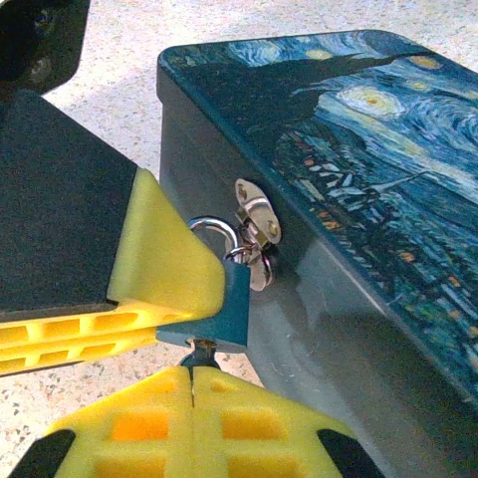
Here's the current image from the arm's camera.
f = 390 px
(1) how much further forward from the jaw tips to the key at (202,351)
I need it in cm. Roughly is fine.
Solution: ~1 cm
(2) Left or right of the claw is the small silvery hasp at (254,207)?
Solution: Right
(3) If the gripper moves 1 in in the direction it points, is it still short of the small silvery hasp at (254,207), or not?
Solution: Yes
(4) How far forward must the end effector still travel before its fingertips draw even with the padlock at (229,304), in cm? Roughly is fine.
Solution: ~2 cm
